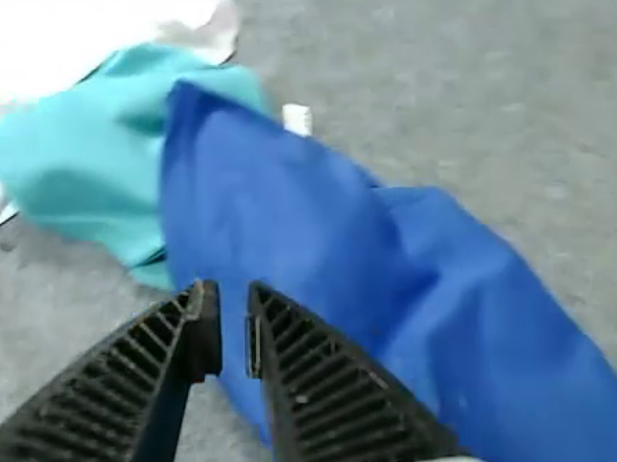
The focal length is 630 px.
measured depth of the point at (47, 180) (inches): 11.9
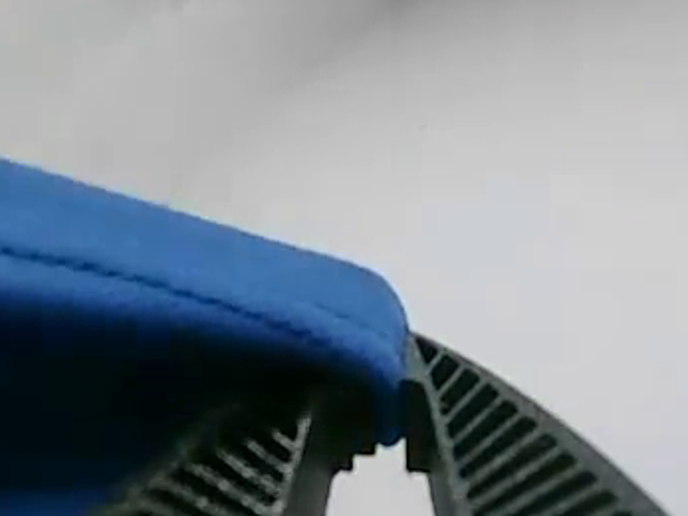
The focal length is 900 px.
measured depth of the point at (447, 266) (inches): 24.4
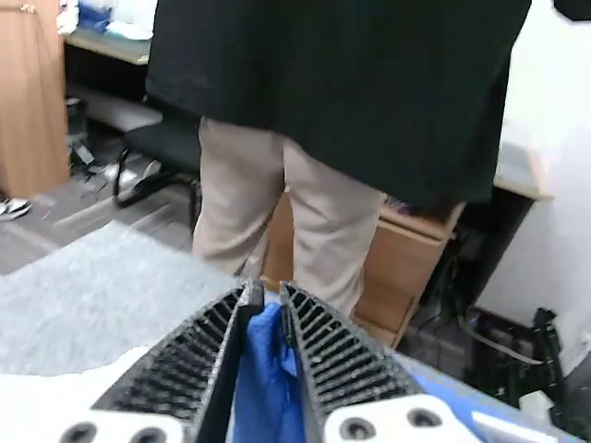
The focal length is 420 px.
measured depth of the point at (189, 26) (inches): 23.0
